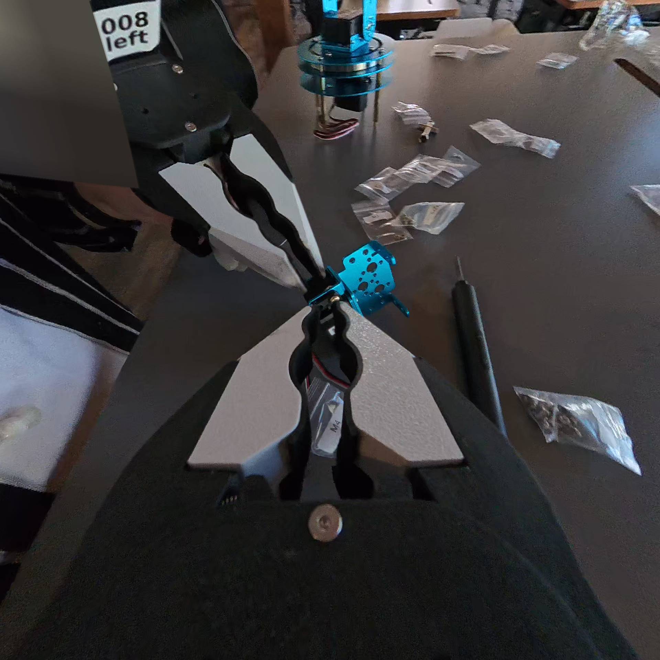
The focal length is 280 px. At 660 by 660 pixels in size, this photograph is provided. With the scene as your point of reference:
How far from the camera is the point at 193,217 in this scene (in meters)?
0.15

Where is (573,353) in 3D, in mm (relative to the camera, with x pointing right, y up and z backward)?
(172, -17, -195)

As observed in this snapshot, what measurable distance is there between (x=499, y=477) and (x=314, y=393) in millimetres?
118

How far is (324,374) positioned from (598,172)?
0.38 m

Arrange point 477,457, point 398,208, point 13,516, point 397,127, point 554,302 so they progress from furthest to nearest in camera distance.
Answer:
point 397,127 → point 398,208 → point 554,302 → point 13,516 → point 477,457

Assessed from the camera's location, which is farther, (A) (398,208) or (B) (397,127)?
(B) (397,127)

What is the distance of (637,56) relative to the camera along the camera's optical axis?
45.4cm

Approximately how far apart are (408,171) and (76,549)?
408 millimetres

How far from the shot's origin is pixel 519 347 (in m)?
0.20

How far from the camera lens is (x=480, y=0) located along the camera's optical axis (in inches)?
160.92

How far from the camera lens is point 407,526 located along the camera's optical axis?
50mm

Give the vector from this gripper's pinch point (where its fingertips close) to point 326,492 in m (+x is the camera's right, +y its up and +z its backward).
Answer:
(0.000, -0.107, -0.006)

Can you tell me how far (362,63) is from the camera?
311 mm

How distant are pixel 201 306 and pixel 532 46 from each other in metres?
0.74

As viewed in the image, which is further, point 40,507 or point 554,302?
point 554,302

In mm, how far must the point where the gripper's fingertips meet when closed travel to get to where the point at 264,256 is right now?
48

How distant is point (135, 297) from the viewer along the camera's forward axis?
162.5 cm

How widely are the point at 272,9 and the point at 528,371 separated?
390.4 cm

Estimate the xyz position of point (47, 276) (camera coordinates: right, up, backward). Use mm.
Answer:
(-194, 36, -190)

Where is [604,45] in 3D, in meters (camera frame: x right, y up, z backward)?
(0.472, 0.489, -0.476)

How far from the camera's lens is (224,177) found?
0.18 m

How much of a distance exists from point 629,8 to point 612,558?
0.79 m

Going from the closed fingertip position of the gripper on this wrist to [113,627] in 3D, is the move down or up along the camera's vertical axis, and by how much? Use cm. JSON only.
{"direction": "down", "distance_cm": 5.5}

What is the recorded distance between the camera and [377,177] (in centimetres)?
31.7

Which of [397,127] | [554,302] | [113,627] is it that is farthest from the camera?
[397,127]

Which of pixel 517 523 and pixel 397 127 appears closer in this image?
pixel 517 523

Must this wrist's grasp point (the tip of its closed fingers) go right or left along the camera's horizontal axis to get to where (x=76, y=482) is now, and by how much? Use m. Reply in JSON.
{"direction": "left", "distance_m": 0.152}
